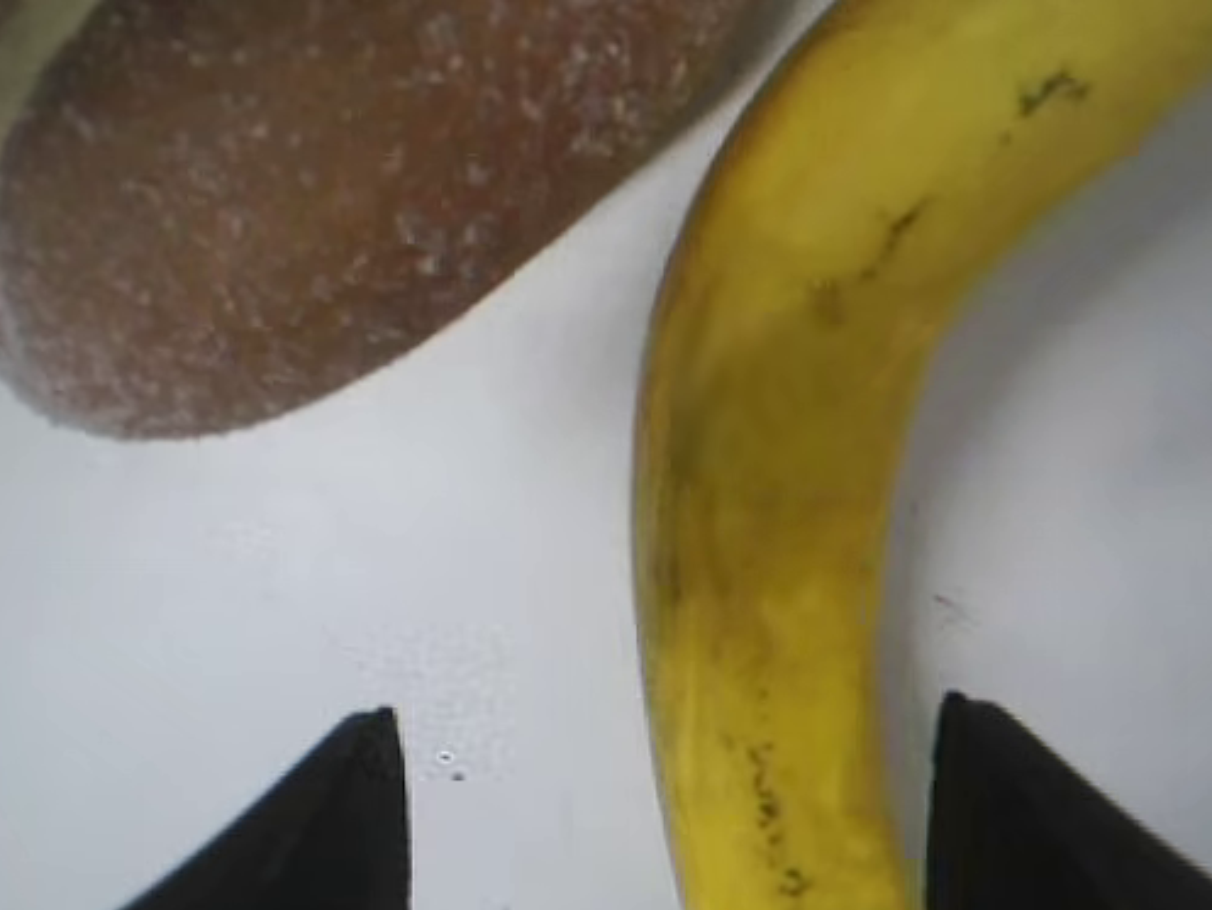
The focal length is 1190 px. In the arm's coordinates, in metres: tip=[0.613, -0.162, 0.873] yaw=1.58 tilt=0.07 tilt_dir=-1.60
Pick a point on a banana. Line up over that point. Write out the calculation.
Banana: at (784, 489)
Going straight down, the gripper lands at: (678, 622)
Gap right in the image ≈ 0.013 m
Gap up in the image ≈ 0.018 m
Image right, in the arm's axes = (cos(yaw), sin(yaw)) = (cos(1.58), sin(1.58)) = (-0.009, 1.000)
Image up, in the arm's axes = (-sin(yaw), cos(yaw)) = (-1.000, -0.009)
Move = gap right × image right + gap up × image up = 0.013 × (-0.009, 1.000) + 0.018 × (-1.000, -0.009) = (-0.018, 0.013) m
New position = tip + move = (0.613, -0.162) + (-0.018, 0.013) = (0.595, -0.149) m
Distance to move = √((-0.018)² + 0.013²) = 0.022 m
Lined up before moving (within 0.02 m)? 0.022 ≥ 0.02, so no
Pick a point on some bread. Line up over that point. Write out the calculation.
Bread: at (327, 171)
Going straight down, the gripper lands at: (678, 622)
Gap right in the image ≈ -0.032 m
Gap up in the image ≈ 0.057 m
Image right, in the arm's axes = (cos(yaw), sin(yaw)) = (cos(1.58), sin(1.58)) = (-0.009, 1.000)
Image up, in the arm's axes = (-sin(yaw), cos(yaw)) = (-1.000, -0.009)
Move = gap right × image right + gap up × image up = -0.032 × (-0.009, 1.000) + 0.057 × (-1.000, -0.009) = (-0.057, -0.033) m
New position = tip + move = (0.613, -0.162) + (-0.057, -0.033) = (0.556, -0.195) m
Distance to move = √((-0.057)² + (-0.033)²) = 0.066 m
Lined up before moving (within 0.02 m)? 0.066 ≥ 0.02, so no
